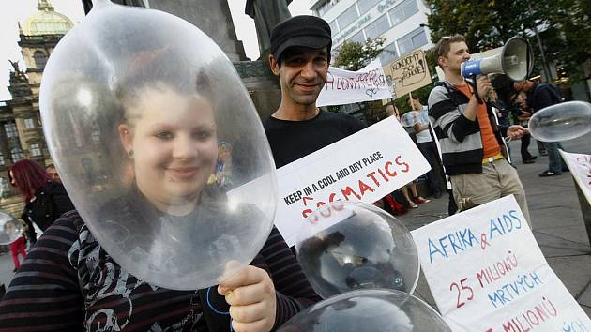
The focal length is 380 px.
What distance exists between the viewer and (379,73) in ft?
15.3

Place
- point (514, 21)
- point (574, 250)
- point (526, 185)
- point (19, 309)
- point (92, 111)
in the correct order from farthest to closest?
point (514, 21) > point (526, 185) > point (574, 250) > point (19, 309) > point (92, 111)

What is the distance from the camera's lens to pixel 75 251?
2.96 ft

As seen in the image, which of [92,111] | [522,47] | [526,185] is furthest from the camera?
[526,185]

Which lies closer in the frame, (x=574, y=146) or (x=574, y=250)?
(x=574, y=250)

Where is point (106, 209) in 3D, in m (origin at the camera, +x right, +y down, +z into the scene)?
(-0.31, 0.07, 0.62)

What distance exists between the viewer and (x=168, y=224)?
623 millimetres

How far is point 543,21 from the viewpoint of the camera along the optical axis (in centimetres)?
2058

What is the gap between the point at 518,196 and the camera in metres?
2.46

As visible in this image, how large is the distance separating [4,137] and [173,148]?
67244 mm

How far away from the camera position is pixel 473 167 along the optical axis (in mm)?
2506

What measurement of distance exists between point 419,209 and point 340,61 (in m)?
22.8

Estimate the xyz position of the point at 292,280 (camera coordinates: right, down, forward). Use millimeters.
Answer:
(-9, 325, 1076)

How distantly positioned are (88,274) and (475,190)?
2325 mm

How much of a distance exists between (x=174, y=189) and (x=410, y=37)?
4502 centimetres

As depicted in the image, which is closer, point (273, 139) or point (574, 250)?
point (273, 139)

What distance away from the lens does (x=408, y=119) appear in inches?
256

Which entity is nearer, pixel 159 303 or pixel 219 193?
pixel 219 193

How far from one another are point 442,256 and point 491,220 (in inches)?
14.3

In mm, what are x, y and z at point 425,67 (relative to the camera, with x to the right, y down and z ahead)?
(2250, -1714, 6598)

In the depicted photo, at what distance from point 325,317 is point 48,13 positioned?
243 ft

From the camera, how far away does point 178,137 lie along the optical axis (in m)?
0.58

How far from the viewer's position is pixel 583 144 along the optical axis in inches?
322
